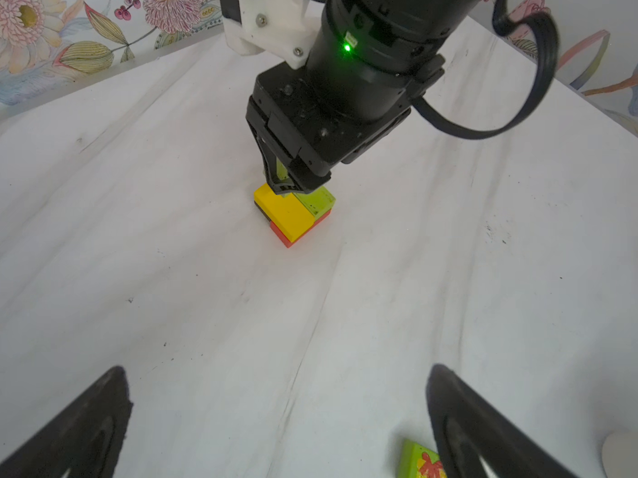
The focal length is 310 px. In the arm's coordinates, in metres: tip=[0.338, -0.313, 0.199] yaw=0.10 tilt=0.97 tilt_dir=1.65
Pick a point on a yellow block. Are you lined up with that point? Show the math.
Yellow block: pixel (284, 209)
Going straight down, the gripper lands at: (269, 389)
Gap right in the picture ≈ 0.014 m
Gap up in the picture ≈ 0.145 m
Picture right, in the arm's axes = (cos(yaw), sin(yaw)) = (cos(0.10), sin(0.10)) = (0.995, 0.100)
Picture up, in the arm's axes = (-sin(yaw), cos(yaw)) = (-0.100, 0.995)
Move = gap right · picture right + gap up · picture up = 0.014 · (0.995, 0.100) + 0.145 · (-0.100, 0.995) = (-0.001, 0.146) m
New position = tip + move = (0.338, -0.313) + (-0.001, 0.146) = (0.337, -0.167) m
Distance to move = √((-0.001)² + 0.146²) = 0.146 m
Lined up (within 0.02 m)? 0.146 ≥ 0.02, so no
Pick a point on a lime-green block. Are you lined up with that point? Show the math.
Lime-green block: pixel (314, 203)
Going straight down, the gripper lands at: (269, 389)
Gap right in the picture ≈ 0.043 m
Gap up in the picture ≈ 0.151 m
Picture right, in the arm's axes = (cos(yaw), sin(yaw)) = (cos(0.10), sin(0.10)) = (0.995, 0.100)
Picture up, in the arm's axes = (-sin(yaw), cos(yaw)) = (-0.100, 0.995)
Move = gap right · picture right + gap up · picture up = 0.043 · (0.995, 0.100) + 0.151 · (-0.100, 0.995) = (0.028, 0.155) m
New position = tip + move = (0.338, -0.313) + (0.028, 0.155) = (0.366, -0.158) m
Distance to move = √(0.028² + 0.155²) = 0.158 m
Lined up (within 0.02 m)? 0.158 ≥ 0.02, so no
